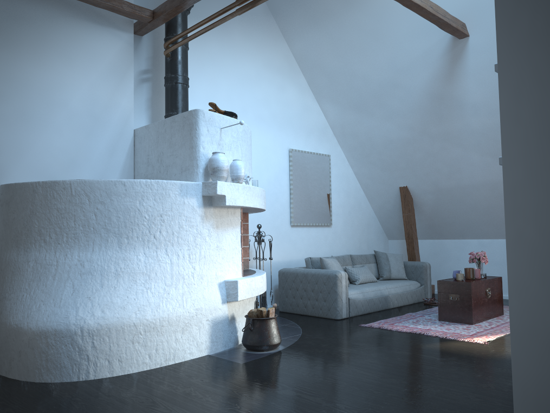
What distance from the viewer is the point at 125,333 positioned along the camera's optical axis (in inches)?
151

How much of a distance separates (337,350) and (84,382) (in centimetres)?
218

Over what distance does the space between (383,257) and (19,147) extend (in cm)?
536

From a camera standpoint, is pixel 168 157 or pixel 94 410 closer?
pixel 94 410

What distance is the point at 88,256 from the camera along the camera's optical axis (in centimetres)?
406

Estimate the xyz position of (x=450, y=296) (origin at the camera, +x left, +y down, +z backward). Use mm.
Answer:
(-2105, 1075, -5764)

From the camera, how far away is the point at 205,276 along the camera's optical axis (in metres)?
4.49

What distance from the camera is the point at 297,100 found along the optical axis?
7637 millimetres

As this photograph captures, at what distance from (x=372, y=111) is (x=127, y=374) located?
535 cm

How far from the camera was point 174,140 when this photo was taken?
4842mm

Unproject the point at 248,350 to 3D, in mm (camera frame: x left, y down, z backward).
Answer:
(252, 1364, -4555)

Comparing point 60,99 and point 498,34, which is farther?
point 60,99

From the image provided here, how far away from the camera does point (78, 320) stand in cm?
370

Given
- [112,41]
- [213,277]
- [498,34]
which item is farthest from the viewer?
[112,41]

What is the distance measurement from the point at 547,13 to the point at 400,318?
5598 millimetres

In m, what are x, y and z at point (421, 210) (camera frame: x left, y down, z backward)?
(-2.52, 0.07, -8.27)

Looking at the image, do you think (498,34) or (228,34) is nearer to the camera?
(498,34)

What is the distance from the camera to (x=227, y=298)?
15.3 feet

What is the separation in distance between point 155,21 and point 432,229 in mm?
5662

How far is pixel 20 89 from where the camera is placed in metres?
4.62

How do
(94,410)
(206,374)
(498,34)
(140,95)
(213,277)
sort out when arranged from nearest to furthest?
(498,34)
(94,410)
(206,374)
(213,277)
(140,95)

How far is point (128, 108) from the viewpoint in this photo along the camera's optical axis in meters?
5.40

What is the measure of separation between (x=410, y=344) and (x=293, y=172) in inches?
139
